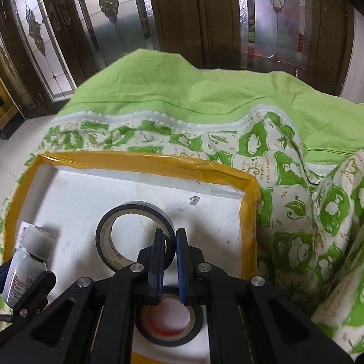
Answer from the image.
- What is the distance between the camera and the black tape roll seen at (107, 232) (centimeters)? Roughly is fine. Leave out the unit.
= 11
- What is the distance between the camera and the plain green sheet seen at (199, 89) (centimeters)? Roughly is fine. Leave out the unit.
= 27
- What is the distance between the camera and pixel (66, 80) (centimeters)? Roughly is fine. Leave out the unit.
= 103
- What is the distance between the camera and pixel (48, 156) (centimeters)? Roughly is fine. Leave out the unit.
= 19
- What is the distance between the camera and pixel (208, 297) (centimeters)? Roughly is fine. Leave out the unit.
= 6
- What is the distance between the camera and pixel (289, 209) (centimeters)? Roughly is fine. Leave out the unit.
= 13
- Estimate the true distance between pixel (66, 80) and the plain green sheet seen at (199, 89). I need it in centimeters. Roughly is fine. Leave out the unit.
= 144
